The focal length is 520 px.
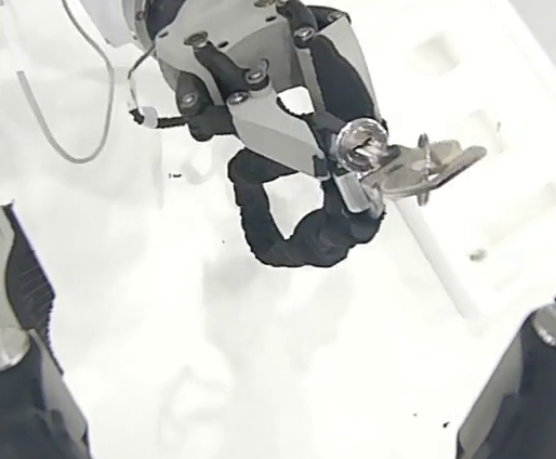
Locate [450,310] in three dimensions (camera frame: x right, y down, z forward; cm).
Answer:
(16.5, 7.8, 50.4)

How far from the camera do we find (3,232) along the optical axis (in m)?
0.11

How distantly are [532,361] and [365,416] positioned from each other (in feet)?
1.45

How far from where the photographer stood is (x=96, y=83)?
501 millimetres

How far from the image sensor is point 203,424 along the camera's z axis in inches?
18.93

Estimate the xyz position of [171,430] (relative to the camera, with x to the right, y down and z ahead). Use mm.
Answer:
(-97, 177, 479)

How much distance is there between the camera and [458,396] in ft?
1.63

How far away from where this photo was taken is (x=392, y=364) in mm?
496

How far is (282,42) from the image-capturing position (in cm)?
24.3

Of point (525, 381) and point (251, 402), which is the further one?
point (251, 402)

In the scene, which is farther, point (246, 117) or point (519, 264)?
point (519, 264)

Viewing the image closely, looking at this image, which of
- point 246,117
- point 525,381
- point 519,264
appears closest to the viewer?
point 525,381

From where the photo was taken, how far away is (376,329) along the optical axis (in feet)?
1.64

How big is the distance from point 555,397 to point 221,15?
0.24 m

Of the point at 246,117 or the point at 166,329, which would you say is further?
the point at 166,329

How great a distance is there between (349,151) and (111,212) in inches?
13.86

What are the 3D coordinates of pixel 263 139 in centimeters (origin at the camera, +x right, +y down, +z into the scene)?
(-0.7, -3.8, 21.3)

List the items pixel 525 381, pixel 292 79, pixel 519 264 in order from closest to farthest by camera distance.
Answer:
pixel 525 381, pixel 292 79, pixel 519 264

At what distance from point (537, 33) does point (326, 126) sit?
1.21 meters

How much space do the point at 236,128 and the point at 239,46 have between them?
0.137 feet

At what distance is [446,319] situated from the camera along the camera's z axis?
1.650 feet

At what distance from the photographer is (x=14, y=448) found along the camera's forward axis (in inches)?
2.86

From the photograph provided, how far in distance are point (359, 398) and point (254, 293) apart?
13.8cm
